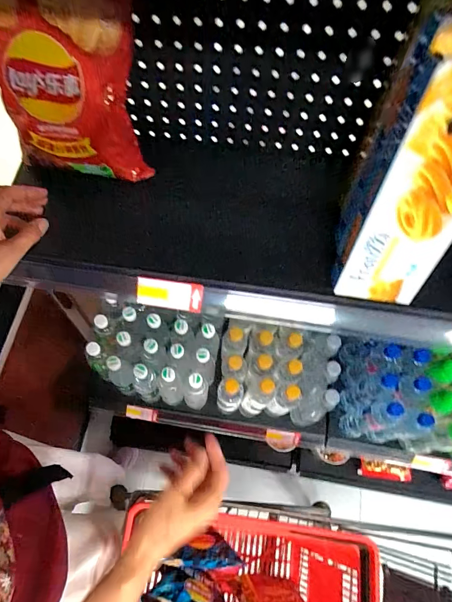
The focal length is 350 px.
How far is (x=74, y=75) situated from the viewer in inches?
17.47

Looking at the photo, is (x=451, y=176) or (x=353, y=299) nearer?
(x=451, y=176)

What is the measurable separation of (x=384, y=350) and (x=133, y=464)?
36.39 inches

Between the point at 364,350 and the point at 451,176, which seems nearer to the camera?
the point at 451,176

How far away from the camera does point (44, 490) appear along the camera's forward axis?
14.54 inches

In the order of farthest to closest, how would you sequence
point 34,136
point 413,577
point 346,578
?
point 346,578 → point 413,577 → point 34,136

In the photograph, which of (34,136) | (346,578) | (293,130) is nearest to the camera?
(34,136)

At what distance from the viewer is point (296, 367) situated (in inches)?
33.53

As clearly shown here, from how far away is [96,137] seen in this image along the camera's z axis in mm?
501

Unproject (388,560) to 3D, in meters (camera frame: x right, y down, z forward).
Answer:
(0.355, 0.574, 0.725)

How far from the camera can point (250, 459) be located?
119.9 cm

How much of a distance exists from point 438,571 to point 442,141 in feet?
2.460

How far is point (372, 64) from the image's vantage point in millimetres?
519

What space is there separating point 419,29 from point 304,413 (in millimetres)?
710

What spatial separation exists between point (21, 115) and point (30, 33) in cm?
9.3

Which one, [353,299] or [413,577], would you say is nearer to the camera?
[353,299]

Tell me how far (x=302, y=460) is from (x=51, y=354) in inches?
37.92

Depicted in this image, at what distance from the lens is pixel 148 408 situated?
3.178ft

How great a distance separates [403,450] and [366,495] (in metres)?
0.377

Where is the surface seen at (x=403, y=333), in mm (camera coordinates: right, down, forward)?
(248, 56, 533)

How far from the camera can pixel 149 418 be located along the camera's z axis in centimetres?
96.4

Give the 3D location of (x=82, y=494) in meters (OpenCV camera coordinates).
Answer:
(-0.298, 0.407, 0.638)

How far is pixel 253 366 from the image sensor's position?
0.891m
